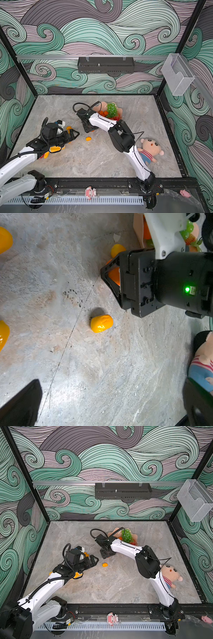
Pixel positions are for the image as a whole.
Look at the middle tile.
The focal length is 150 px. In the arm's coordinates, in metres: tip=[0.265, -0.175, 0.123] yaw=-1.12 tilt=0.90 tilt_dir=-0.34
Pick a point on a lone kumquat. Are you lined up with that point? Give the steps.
Lone kumquat: at (101, 323)
Spot straight below the gripper: (46, 354)
Error right in the image ≈ 0.069 m
Error up in the image ≈ 0.033 m
Image right, in the arm's axes = (cos(yaw), sin(yaw)) = (cos(-1.12), sin(-1.12)) = (0.436, -0.900)
Image up, in the arm's axes = (-sin(yaw), cos(yaw)) = (0.900, 0.436)
Move = error right * image right + error up * image up = 0.069 * (0.436, -0.900) + 0.033 * (0.900, 0.436) = (0.060, -0.048) m
Goal = tip + move = (0.265, -0.175) + (0.060, -0.048) = (0.325, -0.223) m
Length of the move = sqrt(0.060^2 + (-0.048)^2) = 0.077 m
Lined up (within 0.02 m)? 0.077 >= 0.02, so no
